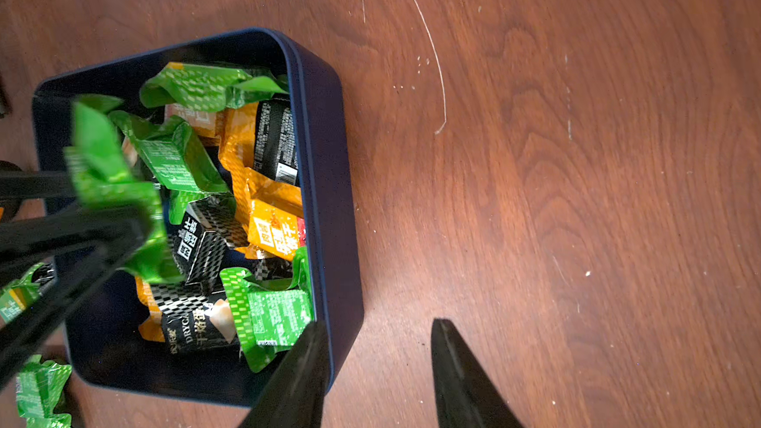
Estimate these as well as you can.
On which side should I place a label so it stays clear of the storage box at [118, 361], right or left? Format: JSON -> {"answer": "right"}
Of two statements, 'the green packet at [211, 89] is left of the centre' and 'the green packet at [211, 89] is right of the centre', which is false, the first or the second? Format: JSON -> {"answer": "the second"}
